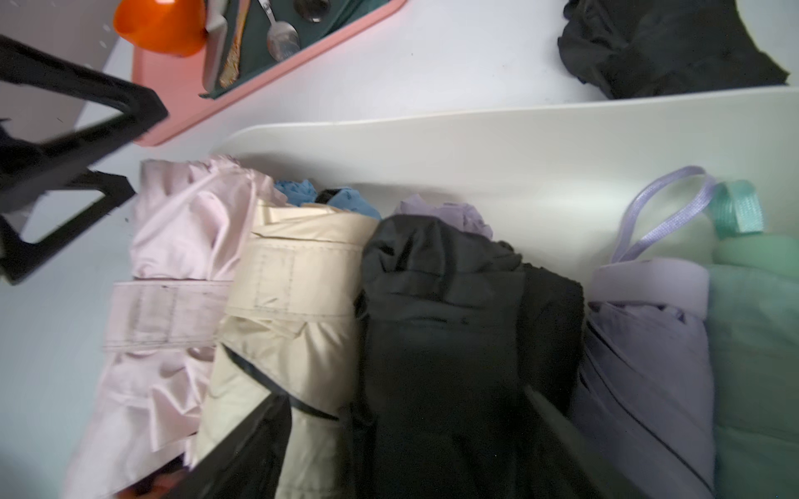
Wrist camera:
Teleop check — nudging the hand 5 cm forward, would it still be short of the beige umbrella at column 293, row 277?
no
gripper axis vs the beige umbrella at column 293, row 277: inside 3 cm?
no
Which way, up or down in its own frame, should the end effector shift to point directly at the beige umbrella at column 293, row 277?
up
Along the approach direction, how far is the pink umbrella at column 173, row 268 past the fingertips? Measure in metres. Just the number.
0.059
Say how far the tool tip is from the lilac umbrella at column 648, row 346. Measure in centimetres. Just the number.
11.0
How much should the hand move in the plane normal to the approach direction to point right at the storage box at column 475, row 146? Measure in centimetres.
4.7 right, 6.1 up
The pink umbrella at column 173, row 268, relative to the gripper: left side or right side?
left
